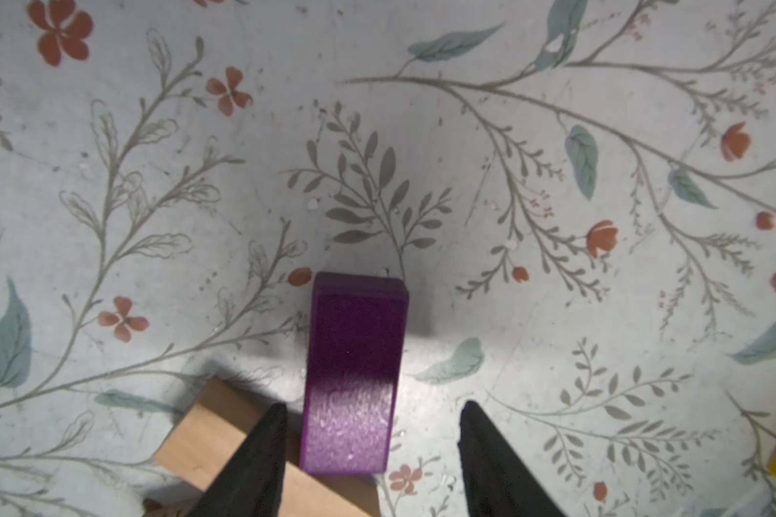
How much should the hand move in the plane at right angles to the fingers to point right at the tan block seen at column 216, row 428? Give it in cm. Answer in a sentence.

The in-plane displacement between the gripper axis and the tan block seen at column 216, row 428 amounts to 4.7 centimeters left and 0.6 centimeters down.

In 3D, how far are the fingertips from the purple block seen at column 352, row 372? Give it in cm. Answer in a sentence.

The purple block seen at column 352, row 372 sits 1.3 centimeters from the gripper's fingertips.

